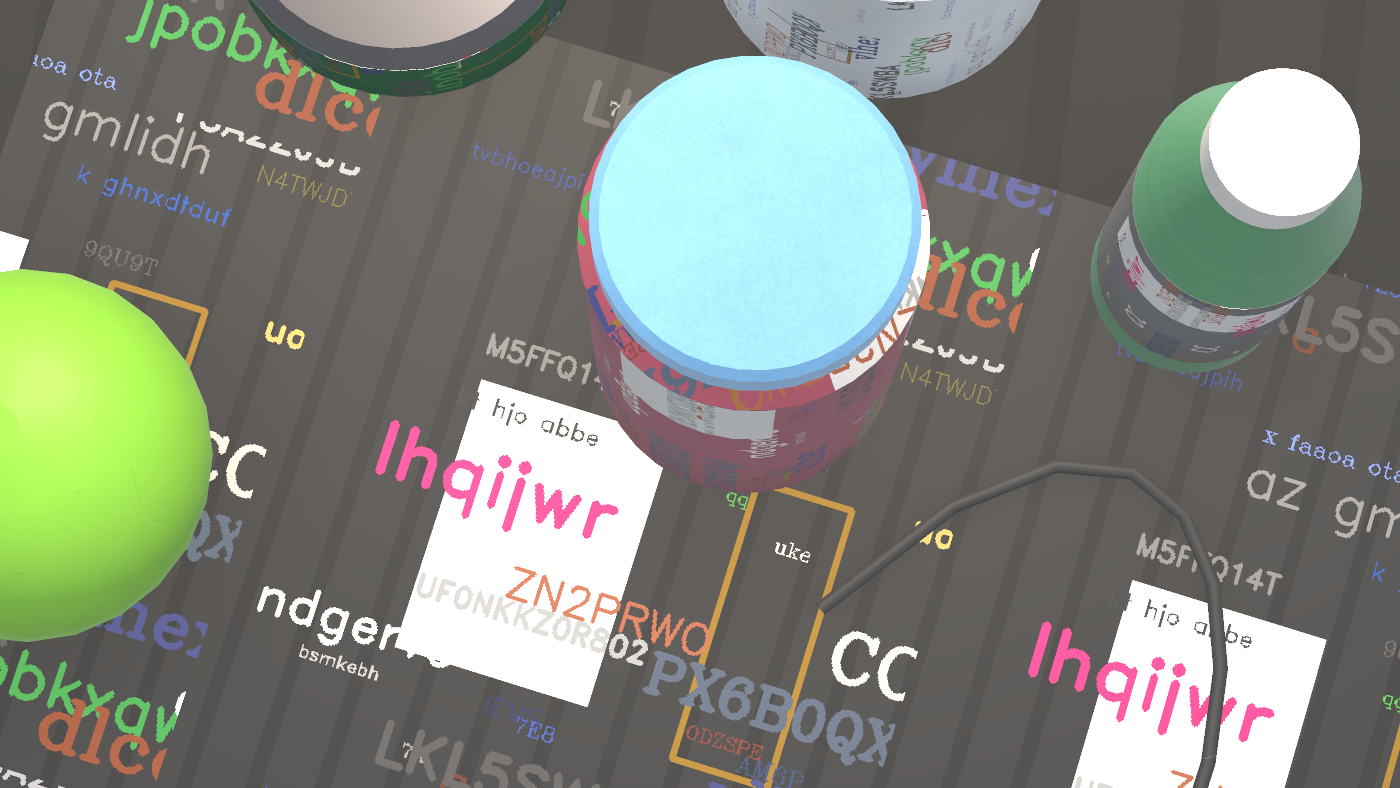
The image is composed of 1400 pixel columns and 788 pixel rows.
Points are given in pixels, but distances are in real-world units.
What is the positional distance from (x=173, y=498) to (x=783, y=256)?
16.8 centimetres

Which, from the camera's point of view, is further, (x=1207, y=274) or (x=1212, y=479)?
(x=1212, y=479)

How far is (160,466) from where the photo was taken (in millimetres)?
789

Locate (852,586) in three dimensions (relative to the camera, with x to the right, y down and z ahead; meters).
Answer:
(0.036, 0.045, 0.843)

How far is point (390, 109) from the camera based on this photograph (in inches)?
34.02

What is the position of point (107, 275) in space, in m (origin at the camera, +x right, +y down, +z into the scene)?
(-0.140, -0.028, 0.858)

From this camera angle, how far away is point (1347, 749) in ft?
2.76

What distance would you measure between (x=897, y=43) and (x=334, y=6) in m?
0.13

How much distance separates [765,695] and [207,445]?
0.14 meters

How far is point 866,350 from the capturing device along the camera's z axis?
0.72 m

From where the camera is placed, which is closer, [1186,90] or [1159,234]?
[1159,234]

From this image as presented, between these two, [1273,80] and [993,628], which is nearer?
[1273,80]

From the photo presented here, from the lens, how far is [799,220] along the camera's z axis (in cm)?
70.4

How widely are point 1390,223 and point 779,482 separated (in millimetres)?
160

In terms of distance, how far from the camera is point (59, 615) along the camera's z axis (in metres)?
0.79

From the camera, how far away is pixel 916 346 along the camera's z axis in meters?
0.85

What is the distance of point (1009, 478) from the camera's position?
0.85 metres

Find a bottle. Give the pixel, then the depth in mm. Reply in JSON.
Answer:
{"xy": [1228, 220], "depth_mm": 735}
